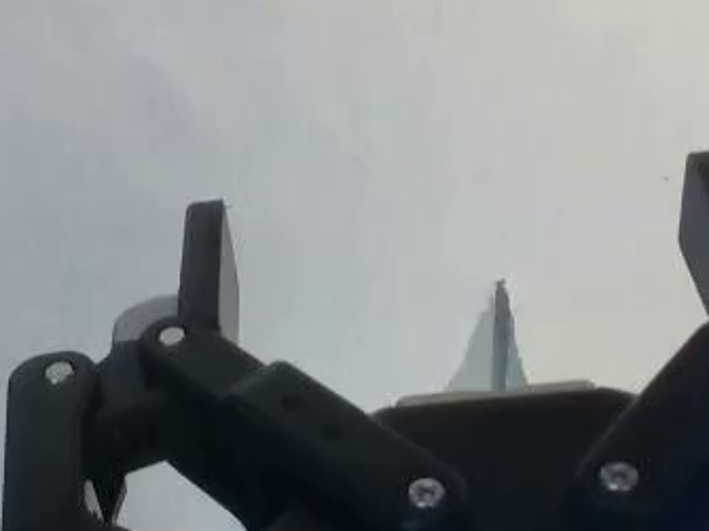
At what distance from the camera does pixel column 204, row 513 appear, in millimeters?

845 millimeters or so.

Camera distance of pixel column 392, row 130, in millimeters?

It's about 637 millimeters away.

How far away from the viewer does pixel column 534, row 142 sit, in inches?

Maybe 25.4 inches.

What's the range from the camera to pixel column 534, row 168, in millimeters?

Close to 655 millimeters.

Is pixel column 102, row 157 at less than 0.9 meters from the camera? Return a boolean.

true

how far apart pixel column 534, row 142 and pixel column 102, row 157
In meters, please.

~0.214 meters

